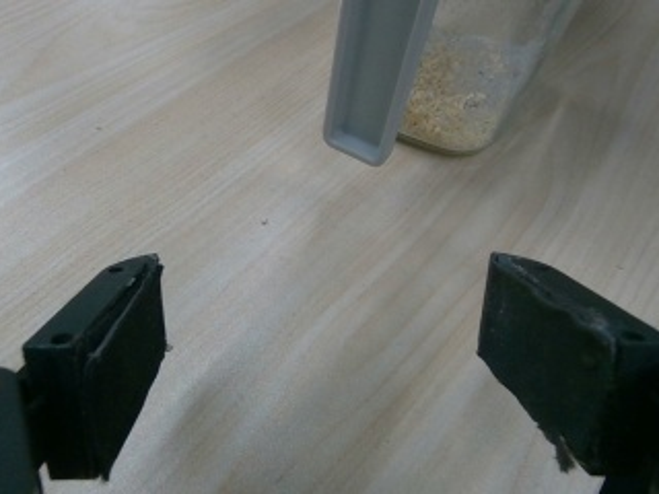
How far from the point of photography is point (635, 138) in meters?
0.194

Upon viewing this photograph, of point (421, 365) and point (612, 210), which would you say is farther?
point (612, 210)

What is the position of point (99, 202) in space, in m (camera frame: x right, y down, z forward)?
(-0.081, -0.016, 0.151)

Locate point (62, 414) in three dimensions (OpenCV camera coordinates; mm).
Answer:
(-38, 24, 61)

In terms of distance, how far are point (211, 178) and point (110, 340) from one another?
4.08 inches

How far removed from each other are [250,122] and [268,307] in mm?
84

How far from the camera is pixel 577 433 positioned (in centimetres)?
7.1

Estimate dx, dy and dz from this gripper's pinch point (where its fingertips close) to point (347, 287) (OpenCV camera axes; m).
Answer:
(0.006, 0.005, 0.028)

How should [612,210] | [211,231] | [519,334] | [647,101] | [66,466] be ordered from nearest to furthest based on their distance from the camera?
[66,466], [519,334], [211,231], [612,210], [647,101]

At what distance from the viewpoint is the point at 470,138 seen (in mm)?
170

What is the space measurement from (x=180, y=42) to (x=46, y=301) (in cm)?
14.0

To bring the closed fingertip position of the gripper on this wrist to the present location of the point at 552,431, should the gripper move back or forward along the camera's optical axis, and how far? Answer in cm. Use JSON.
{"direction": "back", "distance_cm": 3.7}

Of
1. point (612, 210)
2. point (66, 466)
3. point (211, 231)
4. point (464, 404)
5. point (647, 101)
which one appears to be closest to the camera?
point (66, 466)

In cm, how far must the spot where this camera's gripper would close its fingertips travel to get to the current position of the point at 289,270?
3.2

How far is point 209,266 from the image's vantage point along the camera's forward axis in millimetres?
141

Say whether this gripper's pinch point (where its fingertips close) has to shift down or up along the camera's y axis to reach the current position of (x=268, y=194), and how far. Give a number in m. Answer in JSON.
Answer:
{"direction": "up", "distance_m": 0.026}

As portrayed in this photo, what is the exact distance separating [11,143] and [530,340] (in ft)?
0.613

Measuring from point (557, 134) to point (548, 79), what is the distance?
1.49 inches

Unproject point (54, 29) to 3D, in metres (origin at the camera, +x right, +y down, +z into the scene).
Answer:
(-0.134, -0.106, 0.205)

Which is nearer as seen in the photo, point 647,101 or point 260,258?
point 260,258

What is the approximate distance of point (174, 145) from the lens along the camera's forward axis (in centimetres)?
16.9

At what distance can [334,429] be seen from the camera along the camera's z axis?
0.387 ft

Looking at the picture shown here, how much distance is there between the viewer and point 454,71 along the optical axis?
15.0 cm

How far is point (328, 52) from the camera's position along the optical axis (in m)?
0.211

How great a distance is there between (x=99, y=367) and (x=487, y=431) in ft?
0.329

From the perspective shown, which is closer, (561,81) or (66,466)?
(66,466)

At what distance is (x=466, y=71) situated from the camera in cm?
15.0
